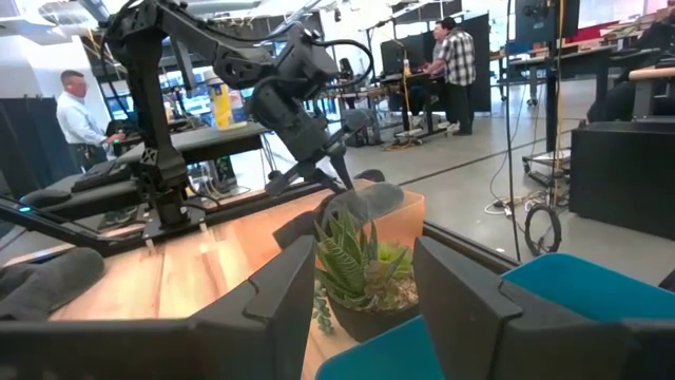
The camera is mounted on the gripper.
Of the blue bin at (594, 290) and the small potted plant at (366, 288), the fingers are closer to the small potted plant.
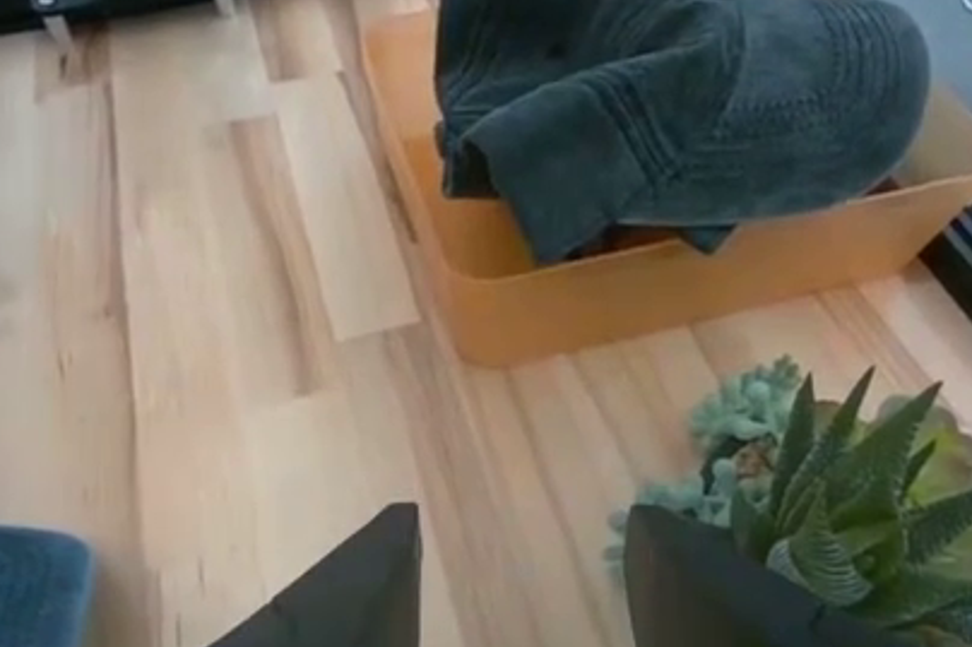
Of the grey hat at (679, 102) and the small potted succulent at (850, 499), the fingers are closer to the small potted succulent.
